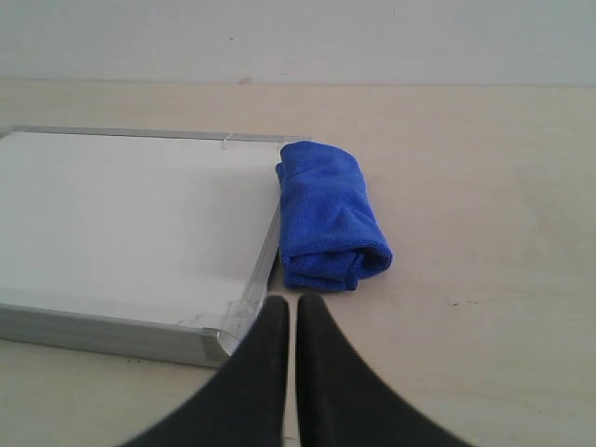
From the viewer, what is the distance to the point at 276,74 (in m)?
0.68

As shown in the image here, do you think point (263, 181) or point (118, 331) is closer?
point (118, 331)

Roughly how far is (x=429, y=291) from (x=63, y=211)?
1.153 ft

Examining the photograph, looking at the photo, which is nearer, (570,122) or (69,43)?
(570,122)

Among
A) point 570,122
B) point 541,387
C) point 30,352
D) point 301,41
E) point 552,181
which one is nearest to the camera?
point 541,387

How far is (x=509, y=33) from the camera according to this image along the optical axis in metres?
0.59

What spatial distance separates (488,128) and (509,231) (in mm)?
188

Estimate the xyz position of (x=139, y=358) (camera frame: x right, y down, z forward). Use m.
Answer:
(-0.109, 0.107, 0.320)

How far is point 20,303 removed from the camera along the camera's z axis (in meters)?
0.36

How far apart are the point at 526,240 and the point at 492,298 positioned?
0.255 ft

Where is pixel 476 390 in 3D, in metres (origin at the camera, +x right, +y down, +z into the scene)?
(0.109, 0.112, 0.280)

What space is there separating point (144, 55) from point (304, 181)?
441 mm

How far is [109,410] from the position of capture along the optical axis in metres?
0.29

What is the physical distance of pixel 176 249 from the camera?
400 millimetres

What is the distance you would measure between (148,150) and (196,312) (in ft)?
0.89

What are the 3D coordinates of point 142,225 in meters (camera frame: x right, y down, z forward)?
(-0.144, 0.019, 0.430)

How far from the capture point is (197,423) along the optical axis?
6.4 cm

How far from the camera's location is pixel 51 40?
0.71 metres

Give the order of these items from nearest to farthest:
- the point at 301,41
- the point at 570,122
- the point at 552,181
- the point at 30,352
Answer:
the point at 30,352 → the point at 552,181 → the point at 570,122 → the point at 301,41

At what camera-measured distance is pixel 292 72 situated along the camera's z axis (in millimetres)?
672

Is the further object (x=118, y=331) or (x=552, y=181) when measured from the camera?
(x=552, y=181)

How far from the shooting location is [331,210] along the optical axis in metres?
0.38

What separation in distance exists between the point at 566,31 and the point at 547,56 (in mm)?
35
